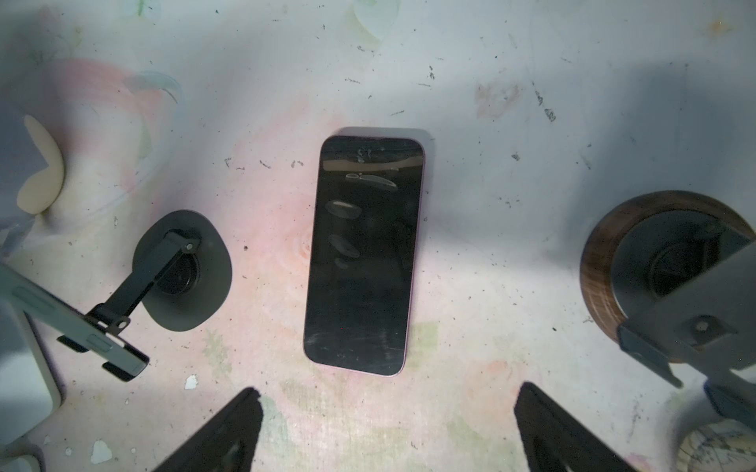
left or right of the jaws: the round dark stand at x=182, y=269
left
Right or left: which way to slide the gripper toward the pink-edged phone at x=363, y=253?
left
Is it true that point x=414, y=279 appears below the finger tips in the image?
no
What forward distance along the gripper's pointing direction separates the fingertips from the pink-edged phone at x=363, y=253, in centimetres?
about 9.4 centimetres
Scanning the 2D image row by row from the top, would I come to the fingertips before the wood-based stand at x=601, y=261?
no
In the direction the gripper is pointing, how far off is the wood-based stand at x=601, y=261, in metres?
about 0.074 metres
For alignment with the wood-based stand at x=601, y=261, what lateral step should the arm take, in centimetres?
right: 13.0 centimetres
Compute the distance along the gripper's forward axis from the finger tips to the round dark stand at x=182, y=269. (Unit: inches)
about 4.3 inches
